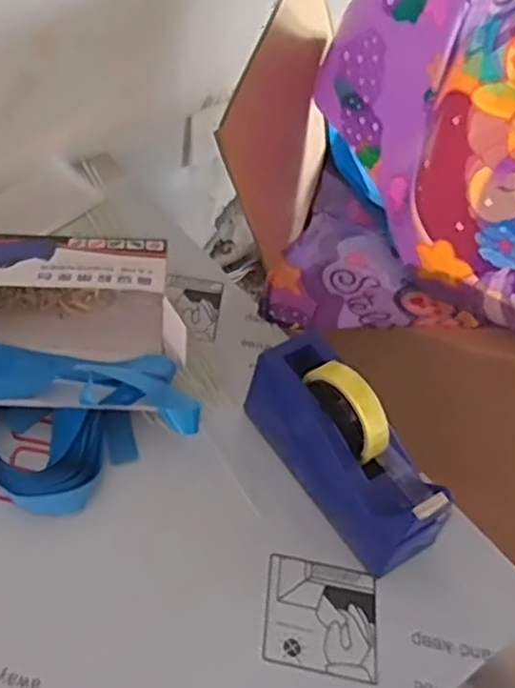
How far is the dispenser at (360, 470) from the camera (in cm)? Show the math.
Opposite edges: (267, 348), (423, 550)
Actual size ≈ 22.5 cm
Size in the image = sqrt((423 - 267)^2 + (550 - 348)^2) = 255 px
Focal length ≈ 710 px
Depth = focal length * actual size / size in the image = 710 * 22.5 / 255 = 62.6 cm
